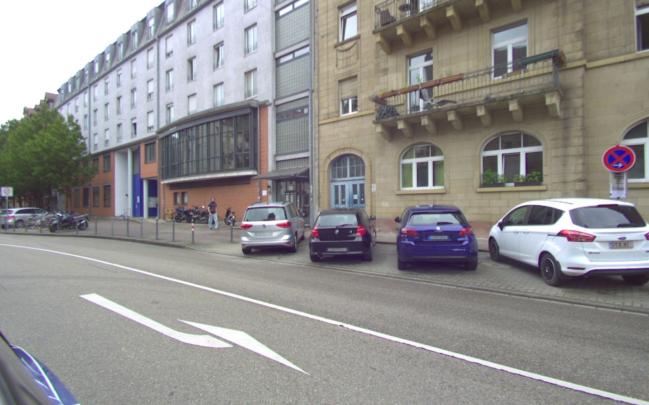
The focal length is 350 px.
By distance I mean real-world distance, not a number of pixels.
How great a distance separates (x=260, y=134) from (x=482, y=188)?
1349 cm

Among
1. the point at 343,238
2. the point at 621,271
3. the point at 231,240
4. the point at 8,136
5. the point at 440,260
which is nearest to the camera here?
the point at 621,271

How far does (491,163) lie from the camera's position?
1576 cm

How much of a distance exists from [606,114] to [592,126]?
46 cm

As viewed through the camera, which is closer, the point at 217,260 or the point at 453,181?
the point at 217,260

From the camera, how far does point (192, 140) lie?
2503 centimetres

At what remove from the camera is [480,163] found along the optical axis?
42.0 ft

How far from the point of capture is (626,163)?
8.05m

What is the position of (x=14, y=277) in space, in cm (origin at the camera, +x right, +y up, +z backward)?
(-696, -163, -798)

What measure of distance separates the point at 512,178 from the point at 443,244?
20.9 feet

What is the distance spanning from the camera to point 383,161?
603 inches

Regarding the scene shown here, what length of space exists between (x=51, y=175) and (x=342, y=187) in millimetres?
31397

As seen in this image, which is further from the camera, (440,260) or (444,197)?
(444,197)

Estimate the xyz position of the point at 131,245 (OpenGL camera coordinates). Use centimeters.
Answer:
(-857, -184, -1575)

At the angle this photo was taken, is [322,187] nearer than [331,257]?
No

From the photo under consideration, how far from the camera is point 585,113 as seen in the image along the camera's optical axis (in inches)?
424

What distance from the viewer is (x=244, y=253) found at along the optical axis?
11.4 metres

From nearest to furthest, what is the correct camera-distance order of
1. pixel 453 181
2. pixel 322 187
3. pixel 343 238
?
pixel 343 238, pixel 453 181, pixel 322 187

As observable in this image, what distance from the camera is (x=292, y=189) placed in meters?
20.2

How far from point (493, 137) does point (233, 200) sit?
53.4 ft

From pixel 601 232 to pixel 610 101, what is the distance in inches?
280

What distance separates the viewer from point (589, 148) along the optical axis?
36.0ft

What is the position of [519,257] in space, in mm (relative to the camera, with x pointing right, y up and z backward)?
(4299, -1175, -7830)
